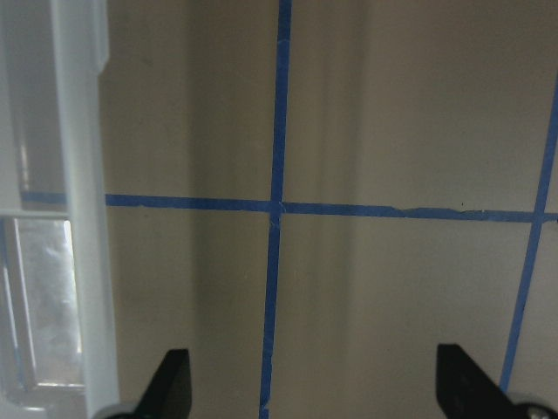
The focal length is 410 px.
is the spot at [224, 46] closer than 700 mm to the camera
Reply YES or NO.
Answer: YES
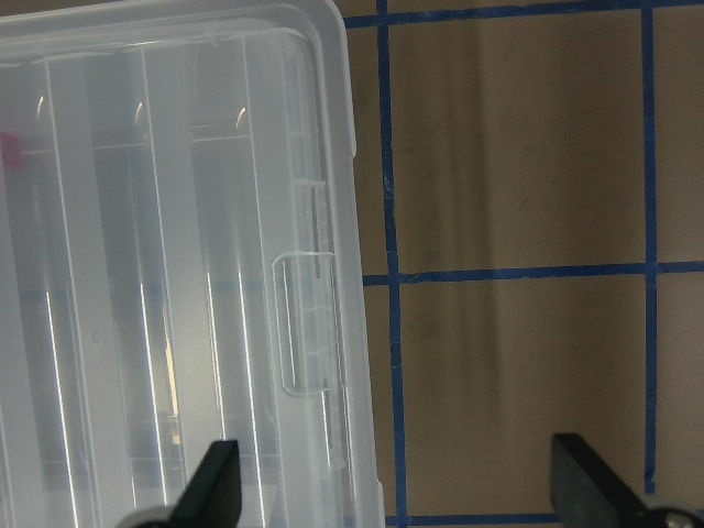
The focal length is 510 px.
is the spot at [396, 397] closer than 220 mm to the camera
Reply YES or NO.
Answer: NO
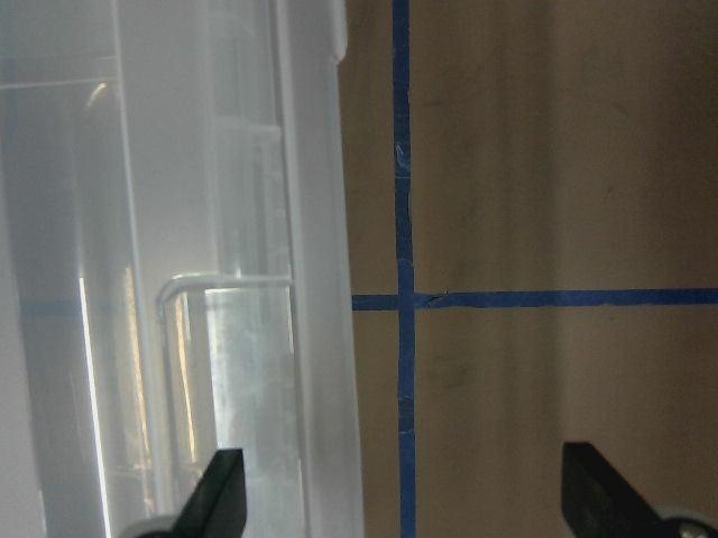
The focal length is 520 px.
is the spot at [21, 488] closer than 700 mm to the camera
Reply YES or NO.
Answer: YES
